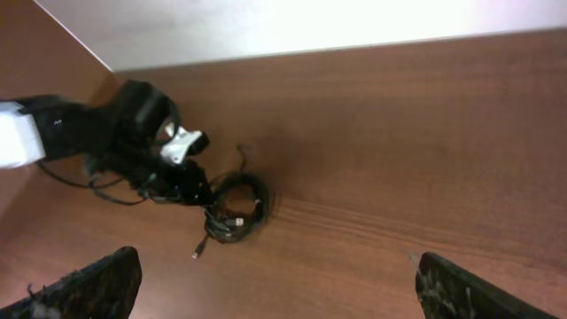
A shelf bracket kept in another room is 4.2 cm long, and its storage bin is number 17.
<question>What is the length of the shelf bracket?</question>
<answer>4.2 cm</answer>
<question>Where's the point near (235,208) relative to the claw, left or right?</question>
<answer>Left</answer>
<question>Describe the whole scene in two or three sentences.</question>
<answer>A brown, wood-like surface fills most of the view, with a pale area beyond its far edge. On the left there is a blurry tangle of black, cable-like items with some white parts, next to a dark loop. Two dark gripper tips show at the bottom corners.</answer>
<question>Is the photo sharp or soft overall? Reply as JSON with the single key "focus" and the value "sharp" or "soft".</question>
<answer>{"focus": "soft"}</answer>
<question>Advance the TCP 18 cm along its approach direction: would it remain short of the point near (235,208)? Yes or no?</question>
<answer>Yes</answer>
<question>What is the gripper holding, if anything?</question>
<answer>The gripper does not appear to be holding anything.</answer>
